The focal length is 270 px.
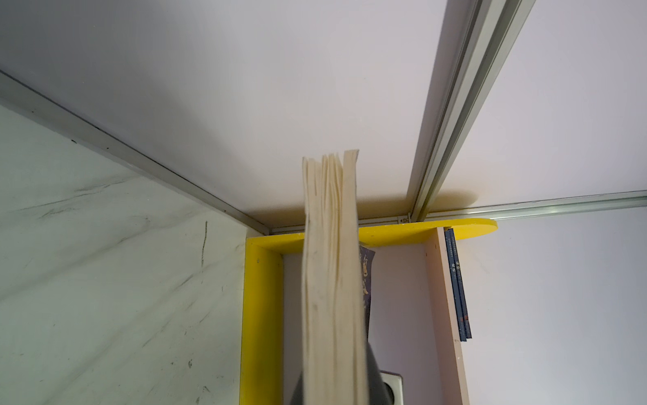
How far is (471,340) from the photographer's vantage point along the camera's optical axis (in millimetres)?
642

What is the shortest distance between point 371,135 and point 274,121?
0.406 feet

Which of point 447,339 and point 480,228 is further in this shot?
point 480,228

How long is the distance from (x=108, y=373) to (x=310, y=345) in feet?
1.09

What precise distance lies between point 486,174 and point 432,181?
137mm

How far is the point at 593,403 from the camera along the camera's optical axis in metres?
0.56

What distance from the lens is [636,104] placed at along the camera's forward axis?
30.4 cm

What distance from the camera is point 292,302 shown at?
76.2cm

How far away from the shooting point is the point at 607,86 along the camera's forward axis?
27.4 cm

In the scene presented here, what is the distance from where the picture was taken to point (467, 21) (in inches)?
7.89

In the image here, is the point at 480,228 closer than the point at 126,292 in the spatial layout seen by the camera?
No

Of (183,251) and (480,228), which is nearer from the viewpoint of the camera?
(183,251)

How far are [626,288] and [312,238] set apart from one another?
89.3 centimetres

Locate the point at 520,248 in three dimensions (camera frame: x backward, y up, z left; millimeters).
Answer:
(-664, -109, -499)

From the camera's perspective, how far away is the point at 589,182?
545 millimetres

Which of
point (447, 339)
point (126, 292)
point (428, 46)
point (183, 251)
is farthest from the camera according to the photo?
point (447, 339)

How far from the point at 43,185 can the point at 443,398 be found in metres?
0.75

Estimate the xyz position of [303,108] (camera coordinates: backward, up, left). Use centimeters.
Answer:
(-30.7, 9.7, 2.1)

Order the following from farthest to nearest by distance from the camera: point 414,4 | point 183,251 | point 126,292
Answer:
point 183,251 > point 126,292 > point 414,4

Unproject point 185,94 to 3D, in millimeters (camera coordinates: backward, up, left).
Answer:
(-286, 101, 138)

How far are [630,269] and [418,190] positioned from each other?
57.9cm

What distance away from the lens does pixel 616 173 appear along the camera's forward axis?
0.51 metres

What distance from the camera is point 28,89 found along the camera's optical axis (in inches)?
10.51
